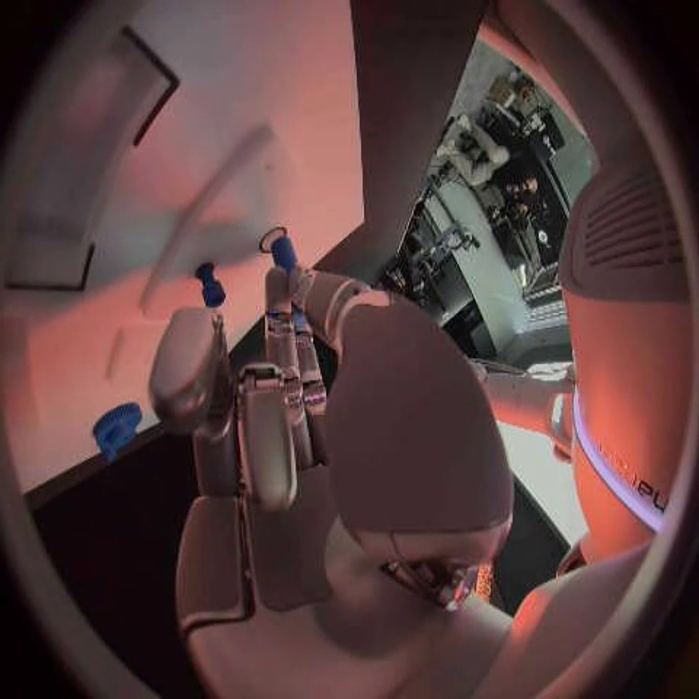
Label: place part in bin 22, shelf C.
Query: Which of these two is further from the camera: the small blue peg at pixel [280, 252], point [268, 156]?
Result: small blue peg at pixel [280, 252]
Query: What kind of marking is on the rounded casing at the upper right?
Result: It has a set of dark parallel slots, like a vent.
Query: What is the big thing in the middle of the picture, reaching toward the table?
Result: A robot hand.
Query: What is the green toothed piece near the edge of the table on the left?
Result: It's blue, a gear-like piece.
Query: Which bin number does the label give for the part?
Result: Bin 22.
